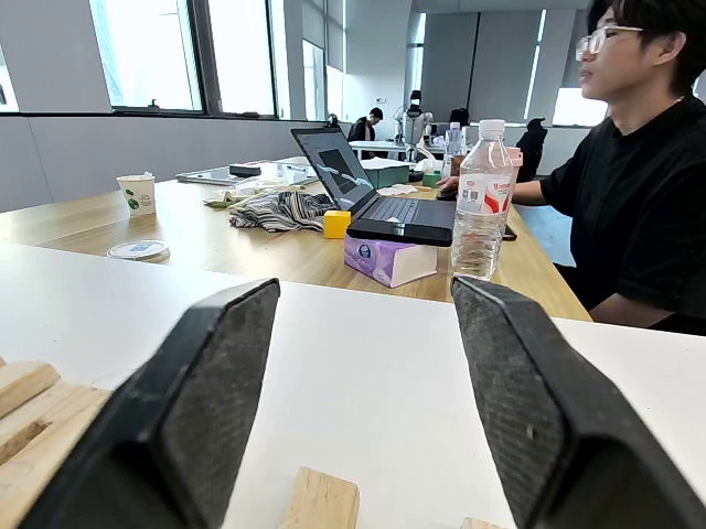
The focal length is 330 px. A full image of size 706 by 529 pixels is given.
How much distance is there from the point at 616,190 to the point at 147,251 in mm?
913

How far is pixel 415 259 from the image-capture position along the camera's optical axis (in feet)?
1.601

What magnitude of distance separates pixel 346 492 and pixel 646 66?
882 millimetres

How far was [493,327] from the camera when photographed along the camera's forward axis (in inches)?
2.91

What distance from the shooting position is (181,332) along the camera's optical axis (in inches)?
2.55

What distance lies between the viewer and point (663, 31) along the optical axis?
1.925 ft

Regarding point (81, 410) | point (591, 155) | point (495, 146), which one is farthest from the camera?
point (591, 155)

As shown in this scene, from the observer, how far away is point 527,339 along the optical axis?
0.205ft

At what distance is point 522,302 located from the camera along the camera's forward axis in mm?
72

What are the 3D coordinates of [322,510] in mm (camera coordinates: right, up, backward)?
(-18, -115, -165)

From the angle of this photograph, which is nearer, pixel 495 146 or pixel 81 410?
pixel 81 410

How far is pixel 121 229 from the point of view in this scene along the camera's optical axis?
68.2cm

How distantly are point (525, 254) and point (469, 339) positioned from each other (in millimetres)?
720

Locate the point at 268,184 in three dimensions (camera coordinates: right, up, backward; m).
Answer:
(-0.318, 0.326, -1.176)

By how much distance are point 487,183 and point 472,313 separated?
39.8 cm

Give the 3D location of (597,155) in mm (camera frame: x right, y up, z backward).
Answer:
(569, 289, -800)

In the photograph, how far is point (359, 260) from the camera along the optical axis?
517 mm

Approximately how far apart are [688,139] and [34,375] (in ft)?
3.073

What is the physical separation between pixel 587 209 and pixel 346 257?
611 millimetres

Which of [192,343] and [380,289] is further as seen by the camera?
[380,289]

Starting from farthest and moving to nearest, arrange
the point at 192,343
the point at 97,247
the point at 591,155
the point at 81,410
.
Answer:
the point at 591,155
the point at 97,247
the point at 81,410
the point at 192,343

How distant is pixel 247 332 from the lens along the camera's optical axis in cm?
7.9

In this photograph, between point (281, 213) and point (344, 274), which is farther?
point (281, 213)
